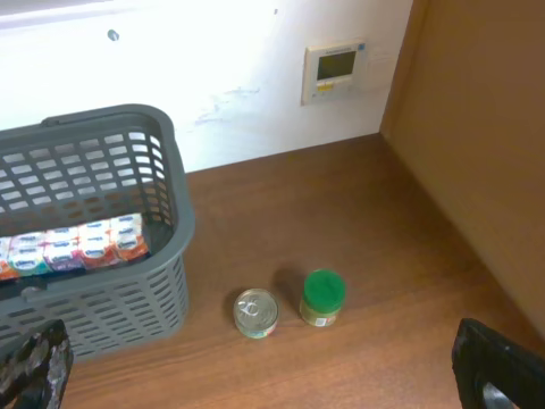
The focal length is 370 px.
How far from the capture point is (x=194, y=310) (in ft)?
2.084

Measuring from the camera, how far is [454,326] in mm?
631

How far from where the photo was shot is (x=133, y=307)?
0.452 meters

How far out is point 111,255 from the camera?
2.017 ft

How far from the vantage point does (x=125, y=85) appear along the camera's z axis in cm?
65.2

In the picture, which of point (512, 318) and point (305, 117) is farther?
point (305, 117)

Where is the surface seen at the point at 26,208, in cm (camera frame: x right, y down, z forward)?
(-41.4, 0.7, 60.8)

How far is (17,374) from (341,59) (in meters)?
0.770

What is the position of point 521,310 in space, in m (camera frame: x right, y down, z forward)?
(0.439, 0.187, 0.653)

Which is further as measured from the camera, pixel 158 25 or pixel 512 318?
pixel 512 318

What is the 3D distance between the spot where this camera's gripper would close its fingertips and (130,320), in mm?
444

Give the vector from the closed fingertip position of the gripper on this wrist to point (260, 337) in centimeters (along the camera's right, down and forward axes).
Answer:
(-1.7, 18.5, 51.1)

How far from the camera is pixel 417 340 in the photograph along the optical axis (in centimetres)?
61.5

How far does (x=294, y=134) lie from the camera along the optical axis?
0.868 metres

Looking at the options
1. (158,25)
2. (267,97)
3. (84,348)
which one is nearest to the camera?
(84,348)

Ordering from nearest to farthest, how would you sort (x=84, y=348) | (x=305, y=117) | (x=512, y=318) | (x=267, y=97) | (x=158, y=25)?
(x=84, y=348), (x=158, y=25), (x=512, y=318), (x=267, y=97), (x=305, y=117)

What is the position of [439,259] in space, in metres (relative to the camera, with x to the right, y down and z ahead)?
(0.323, 0.106, 0.716)

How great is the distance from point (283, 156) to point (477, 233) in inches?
17.47

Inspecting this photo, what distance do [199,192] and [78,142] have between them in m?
0.301

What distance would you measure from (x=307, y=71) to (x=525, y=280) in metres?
0.546

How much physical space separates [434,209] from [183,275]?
1.858 feet

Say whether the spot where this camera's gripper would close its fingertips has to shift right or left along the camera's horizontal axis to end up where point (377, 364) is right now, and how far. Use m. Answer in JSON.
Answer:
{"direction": "right", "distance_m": 0.169}

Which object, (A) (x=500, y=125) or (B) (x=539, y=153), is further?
(A) (x=500, y=125)

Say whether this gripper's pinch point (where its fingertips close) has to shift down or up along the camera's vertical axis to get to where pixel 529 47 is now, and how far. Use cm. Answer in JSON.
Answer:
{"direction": "up", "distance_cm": 25.9}

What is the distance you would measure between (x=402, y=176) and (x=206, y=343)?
1.856 feet

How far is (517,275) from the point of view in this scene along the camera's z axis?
2.115 feet

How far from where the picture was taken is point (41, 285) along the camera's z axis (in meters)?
0.634
